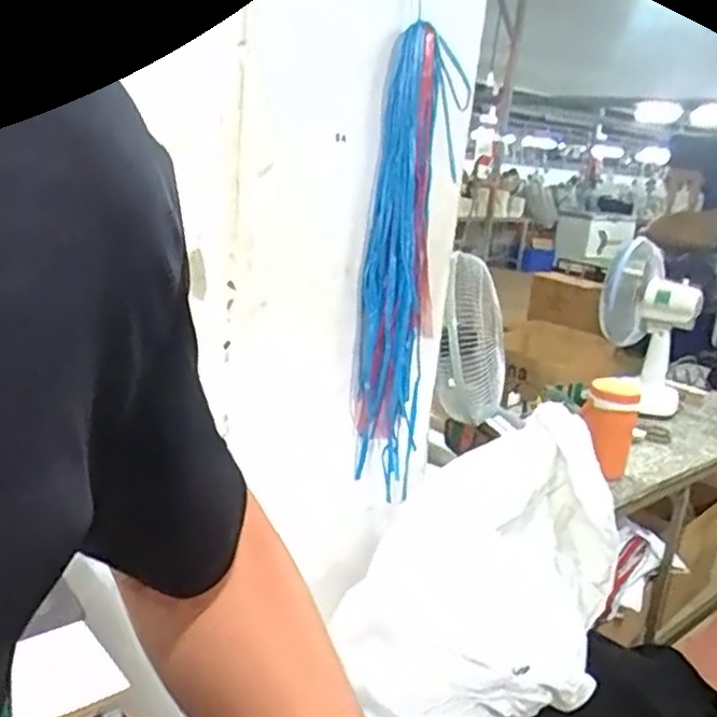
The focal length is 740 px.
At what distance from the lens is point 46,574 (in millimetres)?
219

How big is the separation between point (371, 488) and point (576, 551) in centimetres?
38.2

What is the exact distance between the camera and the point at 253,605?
0.39 m

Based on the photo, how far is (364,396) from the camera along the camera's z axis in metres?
1.24

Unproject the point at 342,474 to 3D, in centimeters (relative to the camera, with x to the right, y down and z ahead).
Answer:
(-2.7, 19.9, 127.1)

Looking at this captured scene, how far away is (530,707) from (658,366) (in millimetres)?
1888

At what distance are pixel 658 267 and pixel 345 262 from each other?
173.1 centimetres

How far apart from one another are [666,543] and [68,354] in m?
2.45

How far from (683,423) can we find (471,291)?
1298 mm

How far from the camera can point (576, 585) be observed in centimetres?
127.9

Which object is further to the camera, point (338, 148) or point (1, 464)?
point (338, 148)

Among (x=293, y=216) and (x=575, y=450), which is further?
(x=575, y=450)

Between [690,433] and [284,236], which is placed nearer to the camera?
[284,236]

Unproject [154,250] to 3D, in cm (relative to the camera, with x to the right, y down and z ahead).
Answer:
(-7.1, -3.8, 25.8)

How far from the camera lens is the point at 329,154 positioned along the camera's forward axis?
107.4 cm

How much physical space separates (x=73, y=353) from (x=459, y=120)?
1.01m

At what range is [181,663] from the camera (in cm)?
39.3

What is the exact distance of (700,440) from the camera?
7.377 feet

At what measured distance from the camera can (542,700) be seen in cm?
103.3

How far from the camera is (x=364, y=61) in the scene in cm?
105.1

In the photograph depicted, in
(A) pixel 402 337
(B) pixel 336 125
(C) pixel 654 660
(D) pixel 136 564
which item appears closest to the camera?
(D) pixel 136 564

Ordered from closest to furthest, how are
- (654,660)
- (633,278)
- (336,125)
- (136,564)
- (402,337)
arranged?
(136,564)
(336,125)
(402,337)
(654,660)
(633,278)

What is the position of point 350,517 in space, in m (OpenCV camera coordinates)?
(-0.014, 0.275, 1.280)
